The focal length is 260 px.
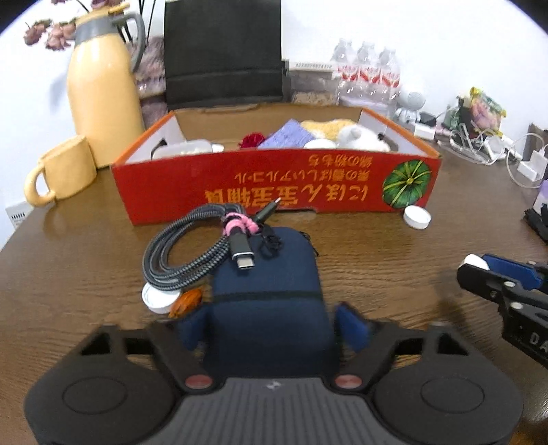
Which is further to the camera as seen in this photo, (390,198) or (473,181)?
(473,181)

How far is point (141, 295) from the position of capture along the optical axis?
173 millimetres

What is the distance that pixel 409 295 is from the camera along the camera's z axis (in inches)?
6.81

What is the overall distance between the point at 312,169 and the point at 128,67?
0.39 meters

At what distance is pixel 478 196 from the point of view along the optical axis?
0.30m

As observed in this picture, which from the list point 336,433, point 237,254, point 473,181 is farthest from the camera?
point 473,181

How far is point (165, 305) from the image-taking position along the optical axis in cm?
15.4

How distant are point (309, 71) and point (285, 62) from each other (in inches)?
2.09

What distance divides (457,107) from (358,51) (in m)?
0.37

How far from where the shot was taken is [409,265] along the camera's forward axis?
19.6 centimetres

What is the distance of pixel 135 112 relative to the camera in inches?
14.56

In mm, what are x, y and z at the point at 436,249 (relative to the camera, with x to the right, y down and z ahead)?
(157, 2, 210)

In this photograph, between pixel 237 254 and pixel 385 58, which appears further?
pixel 385 58

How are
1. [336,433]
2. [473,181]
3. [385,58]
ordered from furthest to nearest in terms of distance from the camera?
[385,58] > [473,181] > [336,433]

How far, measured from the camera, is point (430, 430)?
3.6 centimetres

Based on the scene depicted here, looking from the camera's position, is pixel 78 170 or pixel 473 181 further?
pixel 473 181

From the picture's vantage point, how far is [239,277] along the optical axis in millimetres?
146

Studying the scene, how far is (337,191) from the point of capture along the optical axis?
0.753ft

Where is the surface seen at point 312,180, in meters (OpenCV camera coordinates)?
(0.034, -0.060, 0.219)

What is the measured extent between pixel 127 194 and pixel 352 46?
607 mm

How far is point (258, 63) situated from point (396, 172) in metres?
0.40

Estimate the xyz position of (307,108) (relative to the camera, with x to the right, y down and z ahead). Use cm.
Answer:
(5.5, -22.7, 37.0)

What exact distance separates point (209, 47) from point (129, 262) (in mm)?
468
